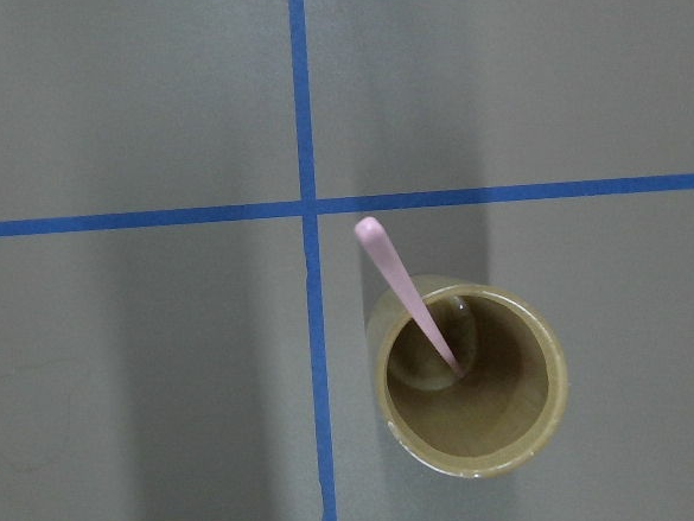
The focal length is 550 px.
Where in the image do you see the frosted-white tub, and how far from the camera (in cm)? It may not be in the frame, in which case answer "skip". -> skip
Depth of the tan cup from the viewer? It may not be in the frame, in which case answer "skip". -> 34.4 cm
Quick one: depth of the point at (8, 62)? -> 35.4 cm
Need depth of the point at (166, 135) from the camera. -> 35.6 cm
